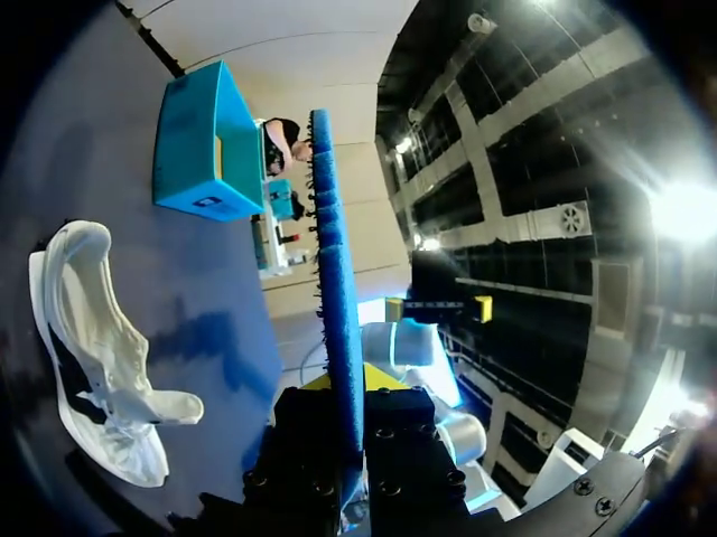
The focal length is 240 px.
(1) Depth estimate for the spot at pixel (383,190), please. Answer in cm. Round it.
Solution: approx. 257 cm
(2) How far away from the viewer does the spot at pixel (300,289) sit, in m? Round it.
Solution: approx. 2.28 m
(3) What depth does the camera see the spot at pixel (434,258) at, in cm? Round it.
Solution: approx. 33 cm
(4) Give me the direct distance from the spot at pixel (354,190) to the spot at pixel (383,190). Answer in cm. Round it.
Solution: approx. 33 cm
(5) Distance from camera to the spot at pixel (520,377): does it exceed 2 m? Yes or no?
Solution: yes
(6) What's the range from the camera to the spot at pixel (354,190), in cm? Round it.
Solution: approx. 253 cm
